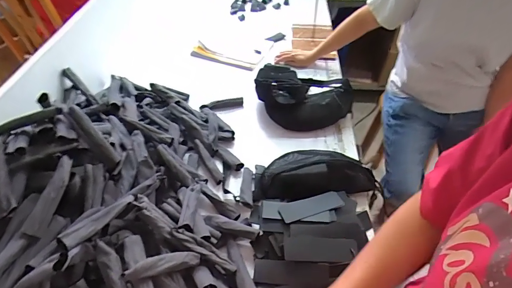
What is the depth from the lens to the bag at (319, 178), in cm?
81.7
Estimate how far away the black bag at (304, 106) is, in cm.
102.5
